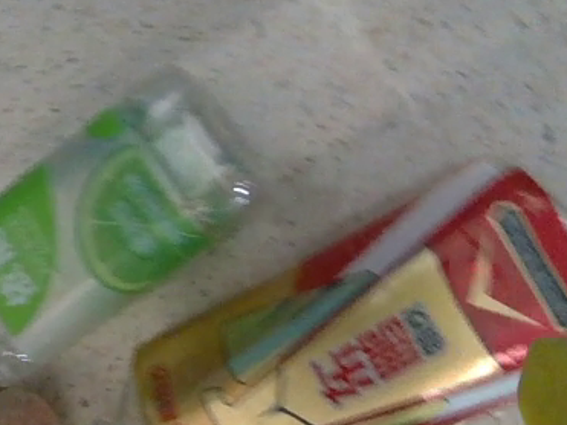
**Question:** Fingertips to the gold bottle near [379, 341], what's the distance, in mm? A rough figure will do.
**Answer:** Around 89 mm to the gold bottle near [379, 341].

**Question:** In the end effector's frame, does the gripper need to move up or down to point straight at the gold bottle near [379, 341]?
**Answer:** Go down.

